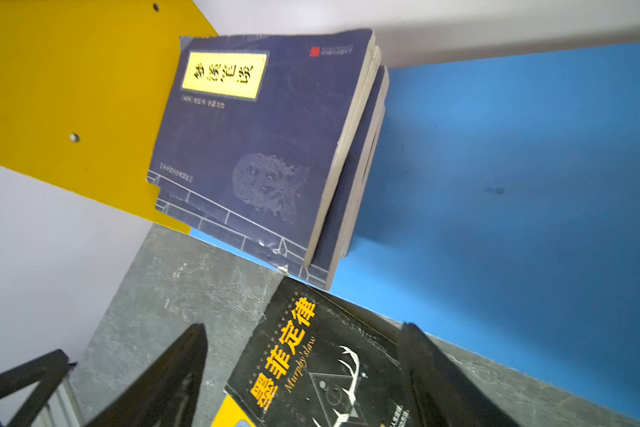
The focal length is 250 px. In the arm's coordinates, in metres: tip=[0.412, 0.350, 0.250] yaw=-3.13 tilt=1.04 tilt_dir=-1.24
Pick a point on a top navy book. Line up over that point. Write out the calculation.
Top navy book: at (261, 96)
Going straight down, the gripper lands at: (362, 338)
Error right in the image ≈ -0.036 m
Error up in the image ≈ 0.147 m
Image right, in the arm's axes = (cos(yaw), sin(yaw)) = (cos(-3.13), sin(-3.13)) = (-1.000, -0.012)
Image up, in the arm's axes = (-sin(yaw), cos(yaw)) = (0.012, -1.000)
Move = error right × image right + error up × image up = -0.036 × (-1.000, -0.012) + 0.147 × (0.012, -1.000) = (0.038, -0.147) m
Goal = tip + move = (0.412, 0.350) + (0.038, -0.147) = (0.450, 0.203) m
Distance to move = √(0.038² + (-0.147)²) = 0.152 m
Lined up before the move (within 0.02 m)? 0.152 ≥ 0.02, so no
